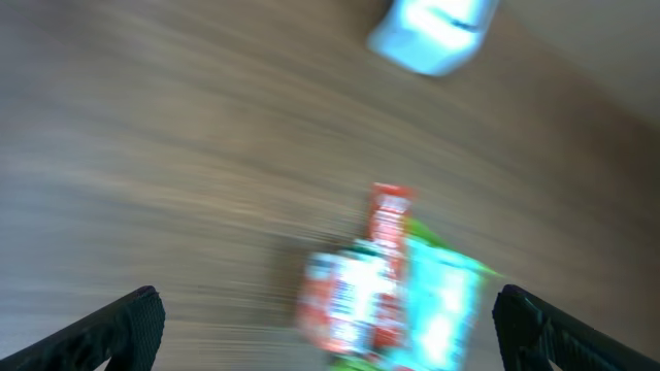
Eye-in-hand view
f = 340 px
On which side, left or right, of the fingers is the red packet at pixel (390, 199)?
right
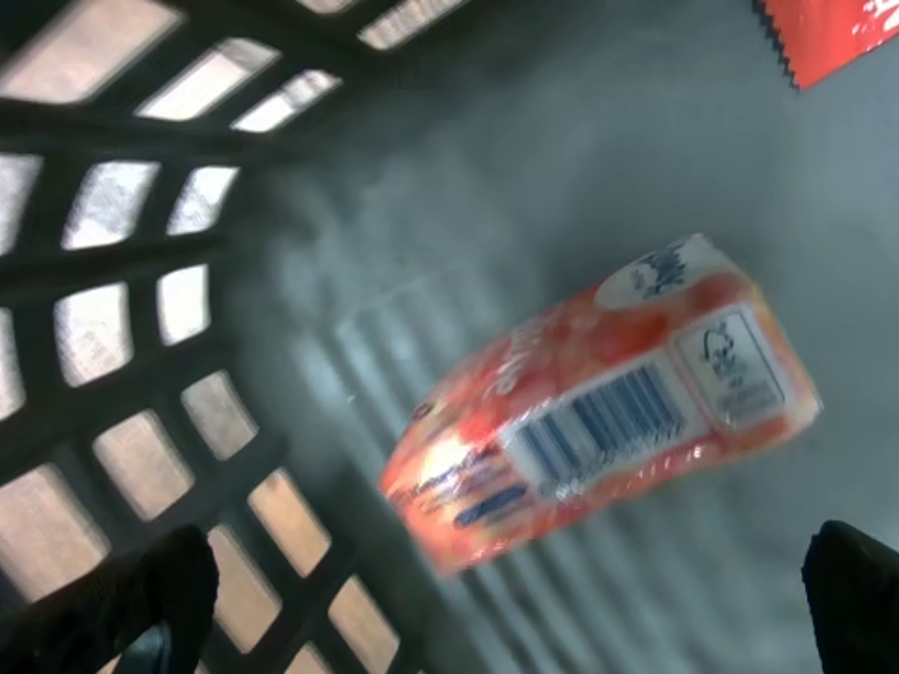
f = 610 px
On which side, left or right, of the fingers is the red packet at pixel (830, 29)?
right
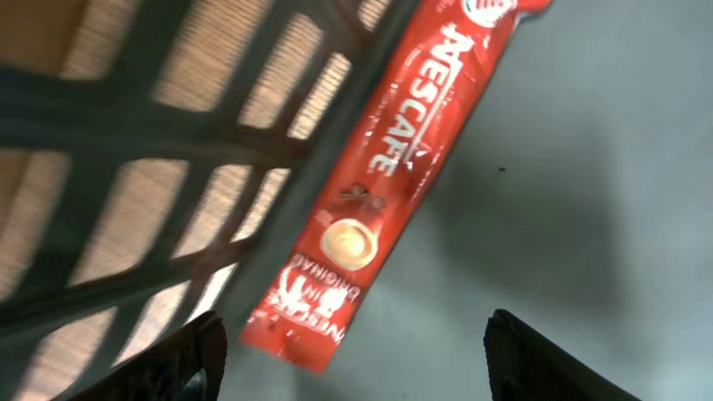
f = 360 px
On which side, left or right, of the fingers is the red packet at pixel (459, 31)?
right
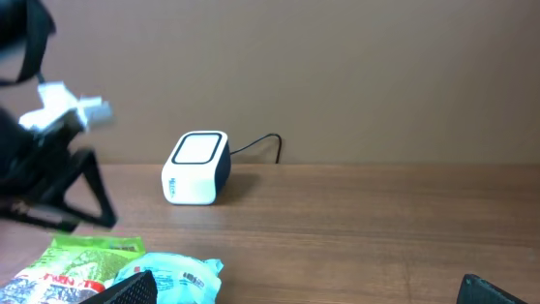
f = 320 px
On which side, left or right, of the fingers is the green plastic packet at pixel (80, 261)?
left
